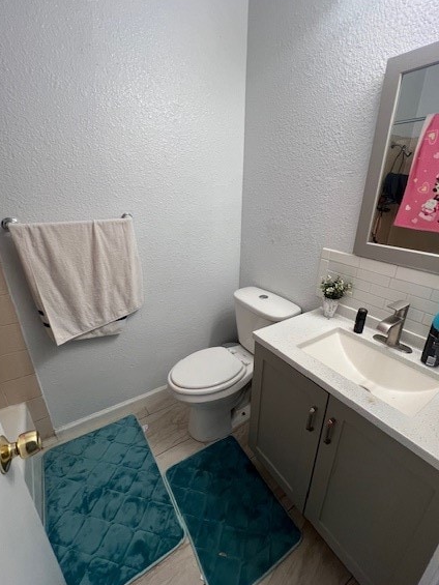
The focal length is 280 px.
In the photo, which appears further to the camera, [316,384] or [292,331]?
[292,331]

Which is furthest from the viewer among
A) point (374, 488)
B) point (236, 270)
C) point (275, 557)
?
point (236, 270)

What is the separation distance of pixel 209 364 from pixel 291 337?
0.56m

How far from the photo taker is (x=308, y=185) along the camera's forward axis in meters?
1.31

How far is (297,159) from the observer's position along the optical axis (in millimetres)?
1331

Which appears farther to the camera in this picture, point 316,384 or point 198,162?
point 198,162

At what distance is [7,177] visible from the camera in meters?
1.13

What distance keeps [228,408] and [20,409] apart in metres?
1.06

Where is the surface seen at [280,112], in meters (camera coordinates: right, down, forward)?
(0.30, -0.88, 1.36)

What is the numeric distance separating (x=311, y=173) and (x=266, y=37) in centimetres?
71

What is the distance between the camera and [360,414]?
0.79 meters

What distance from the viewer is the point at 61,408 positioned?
1.55 metres

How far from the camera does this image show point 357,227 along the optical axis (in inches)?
45.4

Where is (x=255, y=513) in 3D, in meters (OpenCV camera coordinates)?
(0.16, 0.98, 1.22)

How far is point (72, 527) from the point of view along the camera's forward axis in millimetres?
1186

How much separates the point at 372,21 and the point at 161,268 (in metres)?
1.35

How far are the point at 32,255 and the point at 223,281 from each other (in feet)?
3.49

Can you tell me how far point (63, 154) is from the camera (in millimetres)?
1202

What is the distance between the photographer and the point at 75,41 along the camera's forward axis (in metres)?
1.11

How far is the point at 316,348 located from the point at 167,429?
1.06 metres

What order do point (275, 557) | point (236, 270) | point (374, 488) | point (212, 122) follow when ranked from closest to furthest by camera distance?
point (374, 488) < point (275, 557) < point (212, 122) < point (236, 270)

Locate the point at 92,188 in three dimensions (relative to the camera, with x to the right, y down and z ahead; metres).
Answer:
(-0.58, -0.48, 1.29)

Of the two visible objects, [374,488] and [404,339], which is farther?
[404,339]
